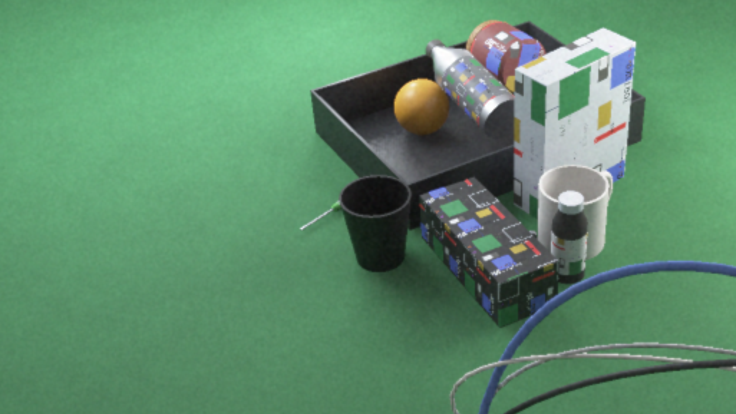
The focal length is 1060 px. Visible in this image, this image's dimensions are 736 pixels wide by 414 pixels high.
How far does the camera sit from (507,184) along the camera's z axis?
1483mm

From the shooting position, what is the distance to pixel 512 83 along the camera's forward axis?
1588mm

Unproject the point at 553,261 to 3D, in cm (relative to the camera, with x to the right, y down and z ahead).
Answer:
(22.1, 6.5, 125.0)

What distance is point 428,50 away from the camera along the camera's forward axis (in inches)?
64.15

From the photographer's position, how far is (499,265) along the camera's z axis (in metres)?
1.251

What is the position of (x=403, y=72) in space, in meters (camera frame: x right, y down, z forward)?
(0.057, -0.212, 1.677)

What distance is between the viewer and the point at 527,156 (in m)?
1.396

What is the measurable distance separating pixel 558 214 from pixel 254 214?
449 mm

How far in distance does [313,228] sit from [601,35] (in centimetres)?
46.8

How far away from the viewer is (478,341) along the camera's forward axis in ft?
4.110

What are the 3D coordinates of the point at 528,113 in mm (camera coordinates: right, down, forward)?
(207, -120, 1356)

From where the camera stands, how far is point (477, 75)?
1535 mm

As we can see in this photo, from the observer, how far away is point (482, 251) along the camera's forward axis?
127.6 centimetres

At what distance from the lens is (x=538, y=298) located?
1269mm
